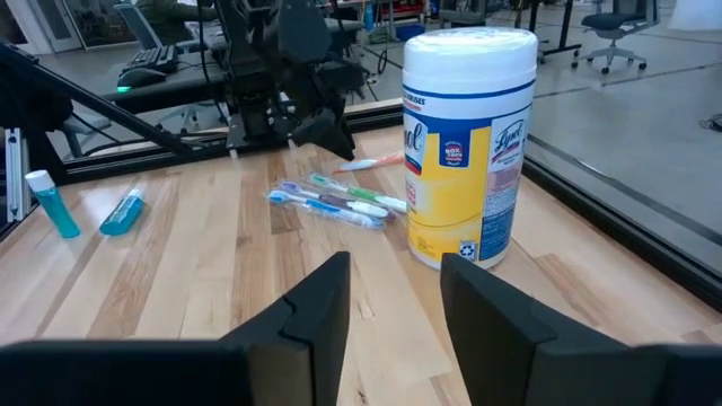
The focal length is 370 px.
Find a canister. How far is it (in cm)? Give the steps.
Position in the image: (466, 144)
Endpoints: (404, 145), (523, 150)
Size in pixels = sqrt((523 - 404)**2 + (150 - 145)**2) = 119 px
Actual size ~ 10.2 cm
Distance from the camera = focal length * actual size / size in pixels = 370 * 10.2 / 119 = 31.7 cm
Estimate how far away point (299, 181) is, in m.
0.57
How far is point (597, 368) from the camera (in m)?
0.04
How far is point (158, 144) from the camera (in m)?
0.66
